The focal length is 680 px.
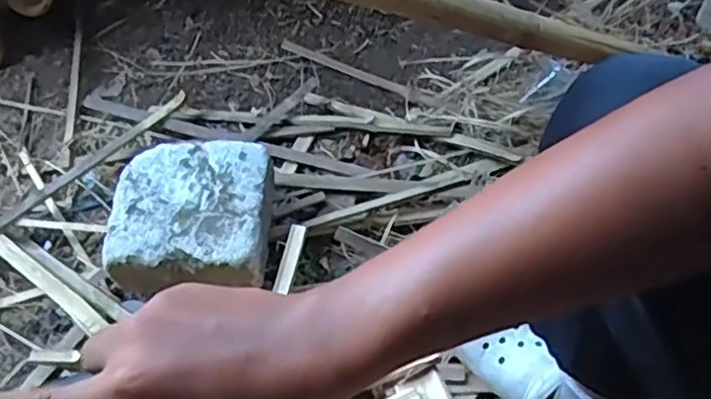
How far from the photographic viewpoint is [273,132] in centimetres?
106.8

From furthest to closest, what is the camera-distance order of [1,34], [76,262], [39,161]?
[1,34] → [39,161] → [76,262]

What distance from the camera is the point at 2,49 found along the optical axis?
1178mm

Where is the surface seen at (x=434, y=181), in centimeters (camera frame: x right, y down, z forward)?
(11.1, -2.6, 95.4)

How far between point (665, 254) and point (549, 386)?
0.440m

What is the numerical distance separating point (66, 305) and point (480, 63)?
2.290 ft

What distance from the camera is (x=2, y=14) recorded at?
3.853ft

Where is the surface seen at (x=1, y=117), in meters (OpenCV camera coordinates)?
(-0.593, -0.138, 1.133)

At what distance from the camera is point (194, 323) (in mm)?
319

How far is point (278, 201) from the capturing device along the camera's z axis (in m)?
0.998

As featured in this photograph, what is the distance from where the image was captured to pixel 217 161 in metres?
0.902

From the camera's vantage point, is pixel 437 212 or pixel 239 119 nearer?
pixel 437 212

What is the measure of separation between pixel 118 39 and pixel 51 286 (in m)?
0.512

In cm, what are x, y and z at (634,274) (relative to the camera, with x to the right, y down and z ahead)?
(13.7, 3.7, 33.2)

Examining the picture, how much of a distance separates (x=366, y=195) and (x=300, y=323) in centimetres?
64.9

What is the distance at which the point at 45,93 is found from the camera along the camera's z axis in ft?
3.806

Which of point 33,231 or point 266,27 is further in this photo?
point 266,27

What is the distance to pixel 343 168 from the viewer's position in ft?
3.321

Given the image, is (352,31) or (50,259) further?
(352,31)

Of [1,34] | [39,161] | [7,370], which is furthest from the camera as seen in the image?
[1,34]

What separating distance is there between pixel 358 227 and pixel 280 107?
24.8cm

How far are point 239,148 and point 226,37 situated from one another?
374 mm

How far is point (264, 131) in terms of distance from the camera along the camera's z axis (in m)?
1.070
